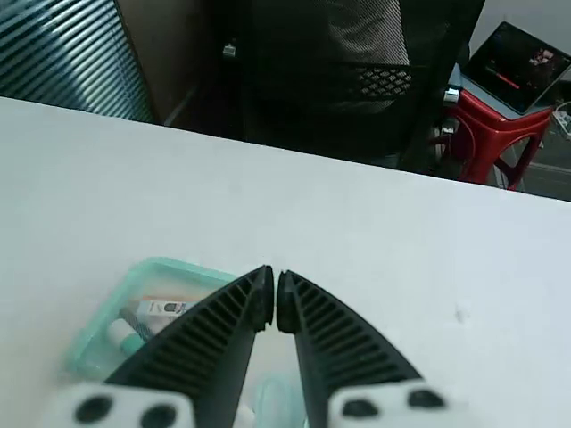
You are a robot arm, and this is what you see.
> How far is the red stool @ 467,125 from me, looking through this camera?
roughly 41.0 inches
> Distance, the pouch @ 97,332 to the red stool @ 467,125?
roughly 38.5 inches
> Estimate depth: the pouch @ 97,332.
roughly 14.5 inches
